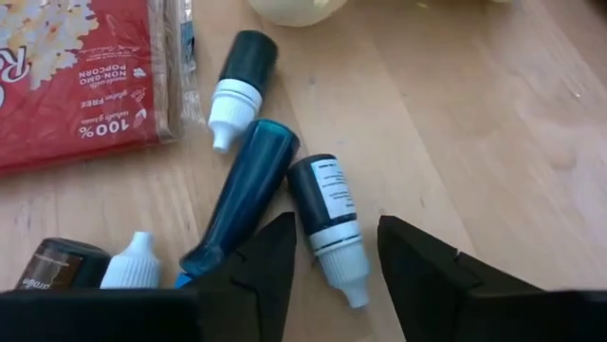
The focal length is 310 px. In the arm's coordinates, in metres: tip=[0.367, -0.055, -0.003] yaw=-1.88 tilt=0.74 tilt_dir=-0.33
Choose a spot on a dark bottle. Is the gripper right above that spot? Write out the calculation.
Dark bottle: pixel (326, 214)
Where the gripper would land: (335, 225)
Gap right in the image ≈ -0.004 m
Gap up in the image ≈ 0.001 m
Image right, in the arm's axes = (cos(yaw), sin(yaw)) = (cos(-1.88), sin(-1.88)) = (-0.304, -0.953)
Image up, in the arm's axes = (-sin(yaw), cos(yaw)) = (0.953, -0.304)
Move = gap right * image right + gap up * image up = -0.004 * (-0.304, -0.953) + 0.001 * (0.953, -0.304) = (0.002, 0.004) m
New position = tip + move = (0.367, -0.055) + (0.002, 0.004) = (0.369, -0.051) m
Distance to move = sqrt(0.002^2 + 0.004^2) = 0.004 m
Lined up (within 0.02 m)? 0.004 < 0.02, so yes
